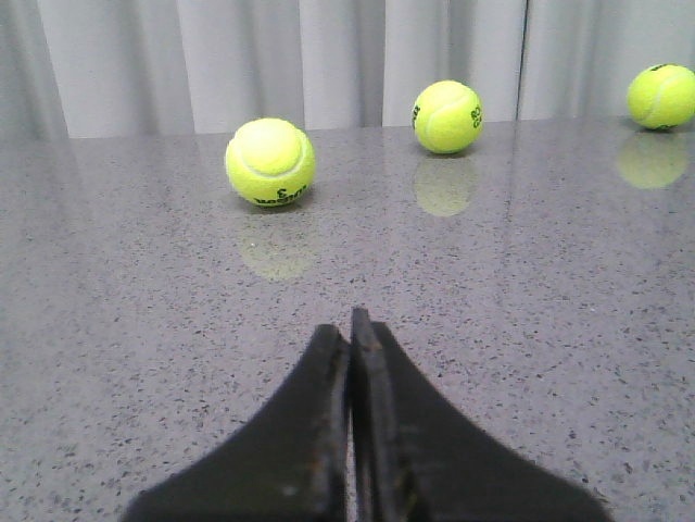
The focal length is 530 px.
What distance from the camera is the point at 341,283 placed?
31.7 centimetres

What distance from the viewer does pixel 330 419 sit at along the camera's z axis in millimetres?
80

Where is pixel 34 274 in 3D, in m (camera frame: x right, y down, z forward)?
(-0.208, 0.025, 0.355)

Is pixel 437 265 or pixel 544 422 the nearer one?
pixel 544 422

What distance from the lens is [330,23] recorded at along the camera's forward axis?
0.612m

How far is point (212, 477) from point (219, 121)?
2.132 feet

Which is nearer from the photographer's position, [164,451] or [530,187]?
[164,451]

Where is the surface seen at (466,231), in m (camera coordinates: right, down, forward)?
(0.082, -0.004, 0.371)

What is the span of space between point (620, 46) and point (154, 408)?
0.637 metres

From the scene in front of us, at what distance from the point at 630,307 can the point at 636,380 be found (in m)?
0.059

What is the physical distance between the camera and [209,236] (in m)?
0.394

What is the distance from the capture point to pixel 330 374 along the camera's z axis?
0.095 metres

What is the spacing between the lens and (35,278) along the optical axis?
1.147 ft

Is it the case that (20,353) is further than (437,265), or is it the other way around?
(437,265)

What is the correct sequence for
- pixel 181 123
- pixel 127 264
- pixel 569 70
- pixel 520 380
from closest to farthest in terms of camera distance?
pixel 520 380 < pixel 127 264 < pixel 569 70 < pixel 181 123

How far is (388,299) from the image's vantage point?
0.974ft

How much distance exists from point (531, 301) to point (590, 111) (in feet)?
1.505

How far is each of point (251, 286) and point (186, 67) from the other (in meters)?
0.420

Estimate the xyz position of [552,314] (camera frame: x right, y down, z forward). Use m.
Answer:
(0.104, 0.040, 0.272)

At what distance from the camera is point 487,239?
1.168ft

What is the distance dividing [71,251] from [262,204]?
14.1cm

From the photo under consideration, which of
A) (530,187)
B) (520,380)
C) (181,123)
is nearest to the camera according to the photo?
(520,380)

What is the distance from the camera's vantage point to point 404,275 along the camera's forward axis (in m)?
0.320
